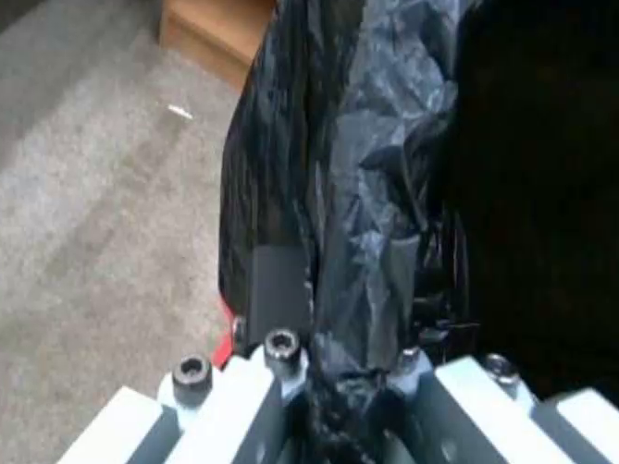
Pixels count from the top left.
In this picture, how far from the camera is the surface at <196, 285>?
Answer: 649 mm
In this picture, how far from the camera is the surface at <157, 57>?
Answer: 877 mm
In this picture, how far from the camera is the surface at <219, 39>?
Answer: 872 mm
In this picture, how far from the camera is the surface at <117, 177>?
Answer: 691 mm
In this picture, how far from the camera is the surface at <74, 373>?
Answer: 514 mm
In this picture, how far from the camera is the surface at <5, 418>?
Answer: 459 mm
